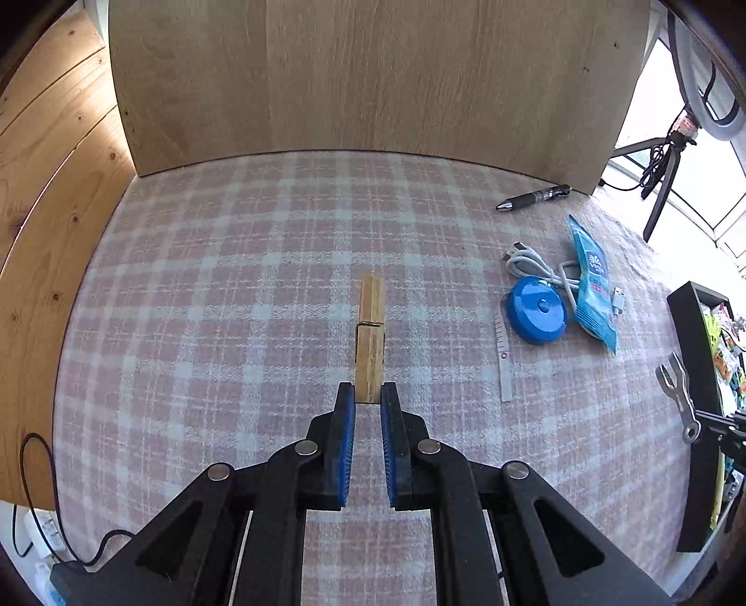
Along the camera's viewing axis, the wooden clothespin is thirteen centimetres out.
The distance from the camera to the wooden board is twenty centimetres.
